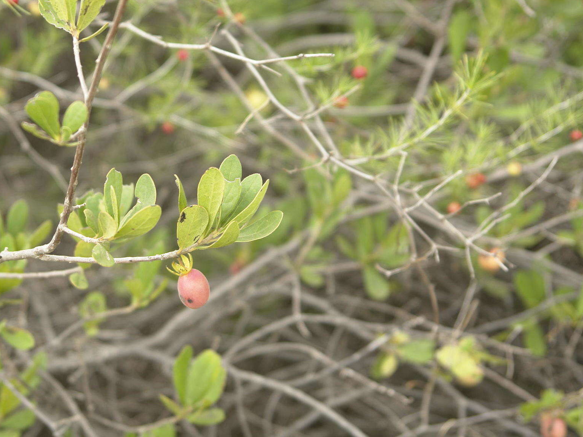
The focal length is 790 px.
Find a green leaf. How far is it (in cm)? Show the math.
Position in the image: (211, 193)
Opposite edges: (208, 229), (212, 167)
Size in the image = √((212 − 208)² + (229 − 167)²) = 62 px
Actual size ≈ 2.7 cm
Depth = focal length × actual size ÷ size in the image = 790 × 2.7 ÷ 62 = 34.4 cm
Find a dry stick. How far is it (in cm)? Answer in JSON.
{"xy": [102, 64], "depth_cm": 32.2}
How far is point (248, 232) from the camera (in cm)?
36.5
